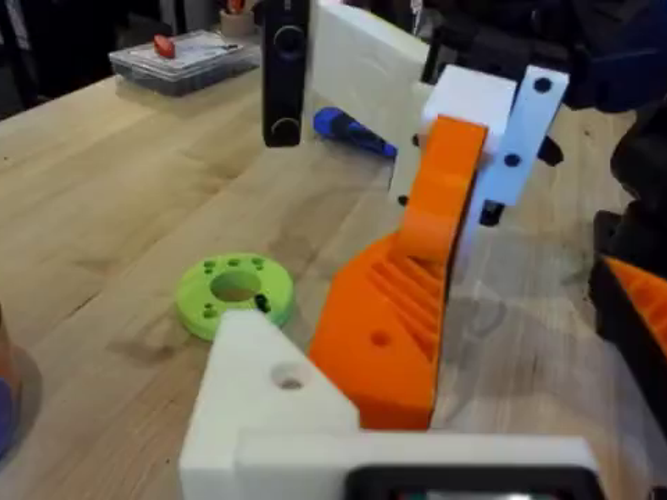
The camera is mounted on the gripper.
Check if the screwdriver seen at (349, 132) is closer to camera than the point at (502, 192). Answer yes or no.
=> No.
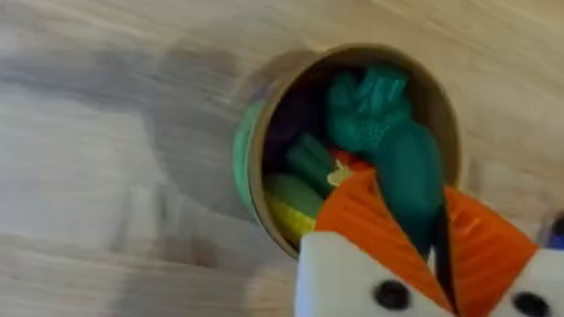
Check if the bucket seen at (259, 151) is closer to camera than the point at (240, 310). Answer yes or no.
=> Yes.
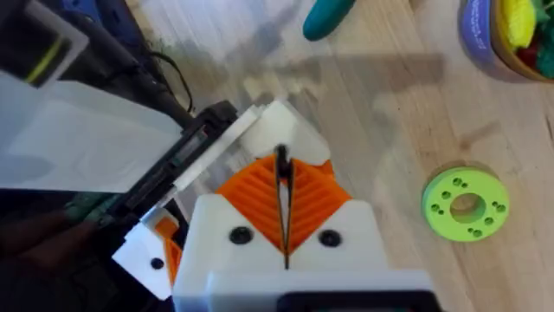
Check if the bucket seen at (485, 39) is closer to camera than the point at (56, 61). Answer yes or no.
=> No.
